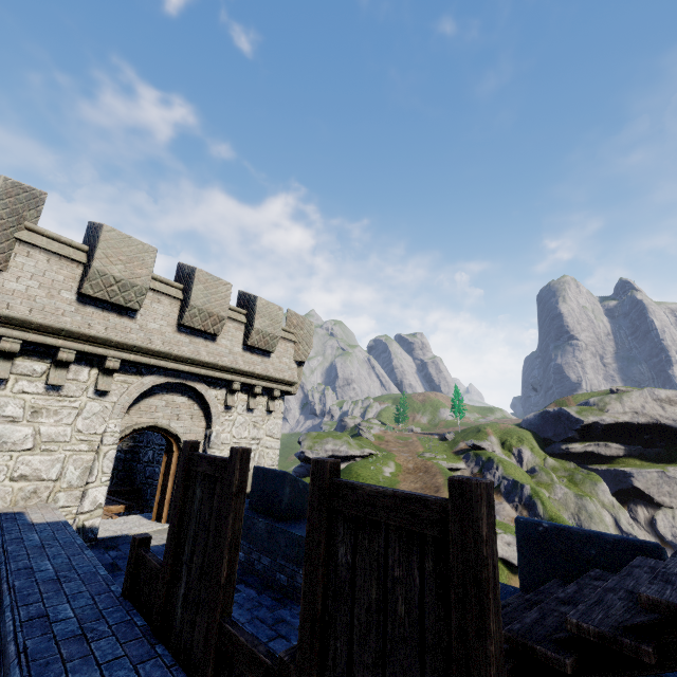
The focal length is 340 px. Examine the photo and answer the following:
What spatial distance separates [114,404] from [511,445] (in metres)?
68.8

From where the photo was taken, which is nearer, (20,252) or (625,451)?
(20,252)

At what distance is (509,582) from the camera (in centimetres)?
2972

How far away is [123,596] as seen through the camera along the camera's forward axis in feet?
12.3

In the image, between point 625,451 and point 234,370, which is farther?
point 625,451

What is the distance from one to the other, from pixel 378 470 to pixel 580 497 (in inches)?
1173

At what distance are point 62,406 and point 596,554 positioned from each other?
407 inches

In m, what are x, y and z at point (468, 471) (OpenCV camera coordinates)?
(21.39, 21.91, 55.88)

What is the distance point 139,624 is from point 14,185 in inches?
340

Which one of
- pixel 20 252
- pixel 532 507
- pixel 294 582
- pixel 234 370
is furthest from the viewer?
pixel 532 507

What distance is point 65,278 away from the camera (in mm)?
7973

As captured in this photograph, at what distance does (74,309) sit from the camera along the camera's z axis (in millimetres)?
8062

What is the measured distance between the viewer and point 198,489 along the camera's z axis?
327cm

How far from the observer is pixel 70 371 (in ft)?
27.1

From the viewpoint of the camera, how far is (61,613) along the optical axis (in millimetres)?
3379

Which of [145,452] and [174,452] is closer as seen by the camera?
[174,452]

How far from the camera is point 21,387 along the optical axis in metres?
7.50

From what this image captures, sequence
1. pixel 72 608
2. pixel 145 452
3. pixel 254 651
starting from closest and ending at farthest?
pixel 254 651 → pixel 72 608 → pixel 145 452

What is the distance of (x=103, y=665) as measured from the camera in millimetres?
2686

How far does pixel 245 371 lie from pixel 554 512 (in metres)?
45.4

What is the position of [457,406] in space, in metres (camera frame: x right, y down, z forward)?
(25.77, 14.78, 73.31)

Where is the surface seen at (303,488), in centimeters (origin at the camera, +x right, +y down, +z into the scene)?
(-80, 337, 763)

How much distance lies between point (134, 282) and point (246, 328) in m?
4.09
